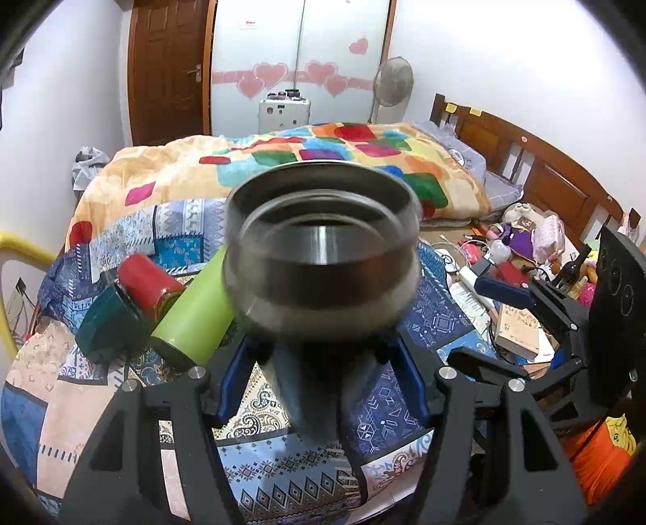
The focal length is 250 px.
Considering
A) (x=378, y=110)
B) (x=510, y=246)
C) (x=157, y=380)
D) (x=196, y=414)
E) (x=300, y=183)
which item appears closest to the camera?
(x=196, y=414)

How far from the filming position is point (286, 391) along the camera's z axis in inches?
4.12

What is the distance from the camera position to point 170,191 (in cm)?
48.2

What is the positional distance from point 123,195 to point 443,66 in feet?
6.39

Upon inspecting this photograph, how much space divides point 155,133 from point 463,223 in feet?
9.25

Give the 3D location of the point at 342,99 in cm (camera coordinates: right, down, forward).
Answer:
(17.3, -143.6, 187.9)

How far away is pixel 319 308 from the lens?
0.07 metres

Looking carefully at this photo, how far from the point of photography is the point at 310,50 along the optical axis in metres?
1.49

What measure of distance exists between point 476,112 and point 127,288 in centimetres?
170.8

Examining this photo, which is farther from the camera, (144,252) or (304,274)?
(144,252)

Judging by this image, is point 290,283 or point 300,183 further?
point 300,183

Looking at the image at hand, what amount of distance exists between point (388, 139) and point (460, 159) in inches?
15.71

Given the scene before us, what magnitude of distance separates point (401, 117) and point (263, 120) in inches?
44.74

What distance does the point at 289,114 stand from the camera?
151.4 centimetres

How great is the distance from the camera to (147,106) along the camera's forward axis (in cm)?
168.4

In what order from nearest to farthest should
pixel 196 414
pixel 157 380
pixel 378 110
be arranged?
pixel 196 414 < pixel 157 380 < pixel 378 110

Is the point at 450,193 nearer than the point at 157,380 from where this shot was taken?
No

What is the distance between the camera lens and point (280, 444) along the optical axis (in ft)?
0.57

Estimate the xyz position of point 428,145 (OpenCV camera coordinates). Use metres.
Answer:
(0.503, -0.551, 1.019)

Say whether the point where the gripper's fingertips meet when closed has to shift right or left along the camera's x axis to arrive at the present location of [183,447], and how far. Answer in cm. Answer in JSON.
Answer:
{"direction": "left", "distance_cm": 3.6}

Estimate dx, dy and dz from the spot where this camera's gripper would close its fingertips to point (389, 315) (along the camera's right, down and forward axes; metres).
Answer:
(0.021, -0.018, -0.056)

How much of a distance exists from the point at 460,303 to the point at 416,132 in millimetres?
979

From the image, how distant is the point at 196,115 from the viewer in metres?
1.98

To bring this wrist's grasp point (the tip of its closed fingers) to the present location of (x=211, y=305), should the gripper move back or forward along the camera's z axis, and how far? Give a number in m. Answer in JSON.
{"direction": "forward", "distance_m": 0.099}

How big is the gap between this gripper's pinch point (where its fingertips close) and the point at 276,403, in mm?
136

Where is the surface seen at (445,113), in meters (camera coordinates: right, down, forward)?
(0.827, -0.995, 1.314)

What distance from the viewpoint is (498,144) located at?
1.02 m
